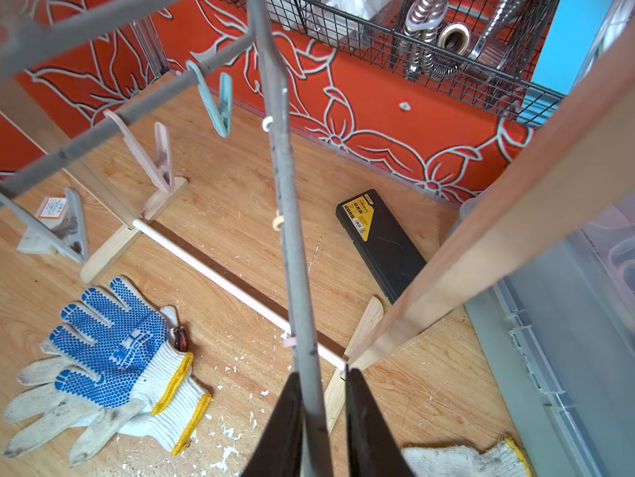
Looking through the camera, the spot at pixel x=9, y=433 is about 14 in away.
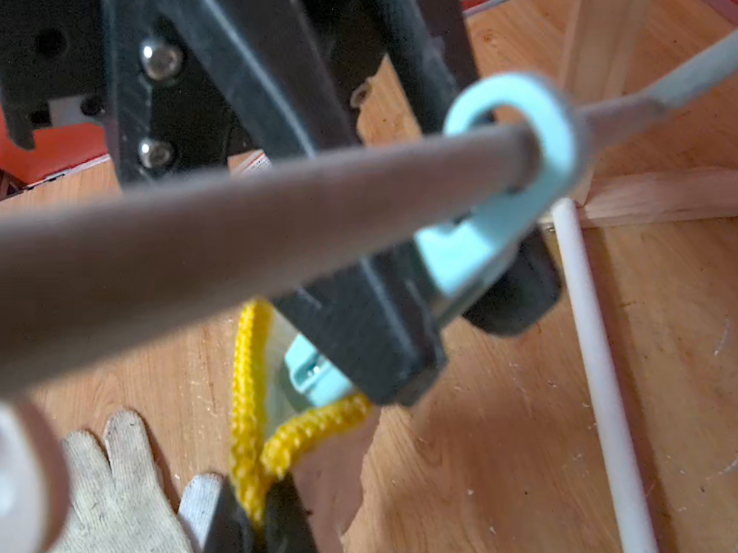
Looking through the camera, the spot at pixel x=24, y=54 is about 3 in away.
